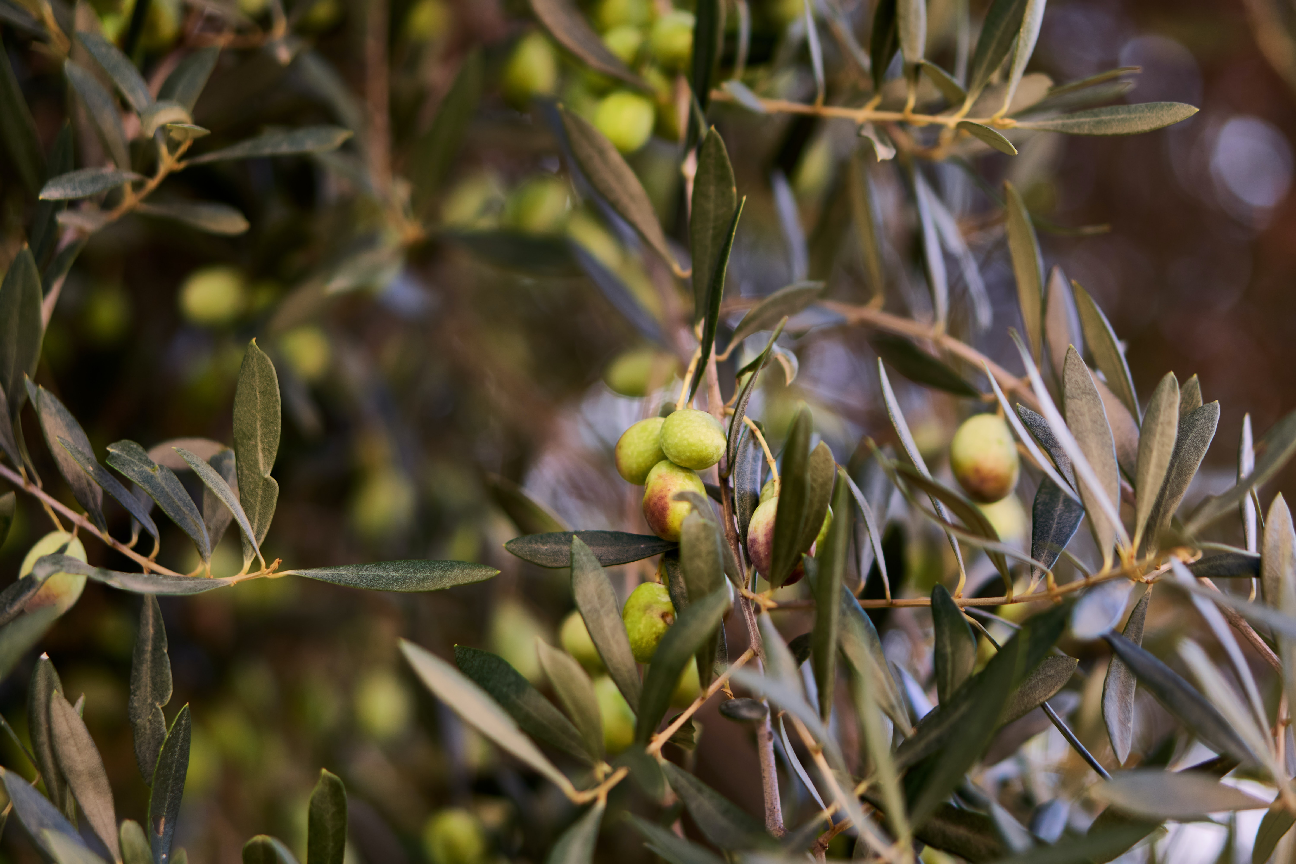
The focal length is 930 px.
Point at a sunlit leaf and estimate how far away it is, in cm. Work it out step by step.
Location: (478, 710)
Edge pixels: (401, 643), (569, 789)
Apparent size = √((569 - 401)² + (789 - 643)²) = 223 px
Actual size ≈ 4.4 cm
Distance = focal length · actual size / apparent size = 930 · 4.4 / 223 = 18.3 cm
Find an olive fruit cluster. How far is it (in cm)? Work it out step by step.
Location: (669, 462)
Edge pixels: (649, 526), (687, 408)
Apparent size = √((687 - 649)² + (526 - 408)²) = 124 px
Actual size ≈ 3.1 cm
Distance = focal length · actual size / apparent size = 930 · 3.1 / 124 = 23.2 cm
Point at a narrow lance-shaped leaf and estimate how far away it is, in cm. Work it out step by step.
Location: (831, 597)
Edge pixels: (820, 717), (841, 470)
Apparent size = √((841 - 820)² + (717 - 470)²) = 248 px
Actual size ≈ 5.2 cm
Distance = focal length · actual size / apparent size = 930 · 5.2 / 248 = 19.5 cm
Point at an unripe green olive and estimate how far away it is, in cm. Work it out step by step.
Location: (56, 582)
Edge pixels: (57, 531), (57, 613)
Apparent size = 613 - 531 = 82 px
Actual size ≈ 2.1 cm
Distance = focal length · actual size / apparent size = 930 · 2.1 / 82 = 23.8 cm
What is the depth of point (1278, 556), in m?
0.209
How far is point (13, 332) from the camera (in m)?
0.250
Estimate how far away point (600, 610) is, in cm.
21.2
